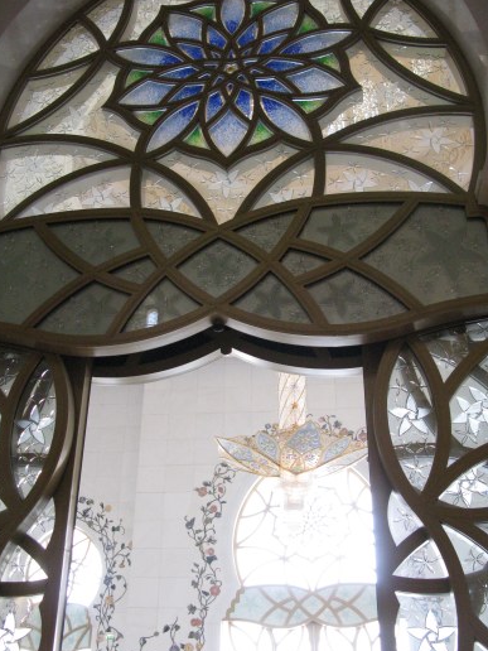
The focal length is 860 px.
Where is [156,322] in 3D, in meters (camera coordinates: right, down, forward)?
(-0.35, -0.01, 3.40)

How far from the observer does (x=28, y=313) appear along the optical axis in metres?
3.50

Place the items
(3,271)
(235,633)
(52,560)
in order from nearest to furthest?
1. (52,560)
2. (3,271)
3. (235,633)

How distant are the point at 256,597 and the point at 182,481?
1299 millimetres

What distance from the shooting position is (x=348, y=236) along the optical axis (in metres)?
3.50

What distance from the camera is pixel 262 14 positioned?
169 inches

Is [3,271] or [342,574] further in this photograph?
[342,574]

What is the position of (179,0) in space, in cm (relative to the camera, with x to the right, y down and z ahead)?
(-34, -171, 448)

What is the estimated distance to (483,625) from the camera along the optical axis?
2721 mm

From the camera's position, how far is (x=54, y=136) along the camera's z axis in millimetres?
4030

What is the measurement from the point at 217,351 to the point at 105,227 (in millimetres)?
725

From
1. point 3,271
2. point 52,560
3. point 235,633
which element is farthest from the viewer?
point 235,633

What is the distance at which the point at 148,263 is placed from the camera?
11.7 feet

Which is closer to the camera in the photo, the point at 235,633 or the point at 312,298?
the point at 312,298

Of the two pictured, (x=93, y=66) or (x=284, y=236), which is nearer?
(x=284, y=236)

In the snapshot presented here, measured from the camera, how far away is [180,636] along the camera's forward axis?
25.3 ft

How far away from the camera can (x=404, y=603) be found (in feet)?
9.47

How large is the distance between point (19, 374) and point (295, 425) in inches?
211

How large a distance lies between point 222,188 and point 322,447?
503 centimetres

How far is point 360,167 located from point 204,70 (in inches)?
39.1

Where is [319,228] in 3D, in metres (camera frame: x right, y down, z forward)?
(0.31, -0.40, 3.54)

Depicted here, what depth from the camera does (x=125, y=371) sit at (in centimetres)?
359

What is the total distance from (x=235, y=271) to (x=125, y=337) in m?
0.52
